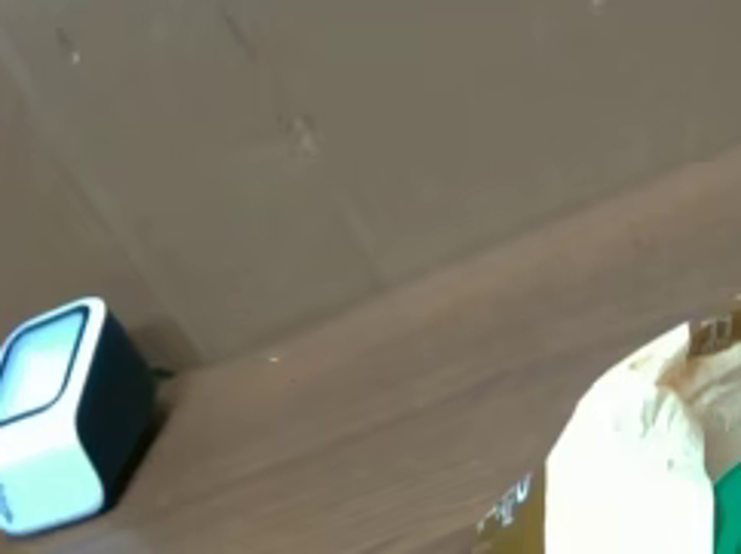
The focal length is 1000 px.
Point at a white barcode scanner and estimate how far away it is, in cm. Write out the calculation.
Location: (59, 430)
Edge pixels: (8, 529), (109, 316)
Apparent span = sqrt((109 - 8)^2 + (529 - 316)^2) = 236 px
Physical span: about 14.0 cm
Distance = focal length * physical span / apparent span = 1000 * 14.0 / 236 = 59.3 cm
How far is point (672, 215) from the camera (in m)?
0.55
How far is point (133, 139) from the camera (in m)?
0.64
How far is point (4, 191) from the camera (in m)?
0.67
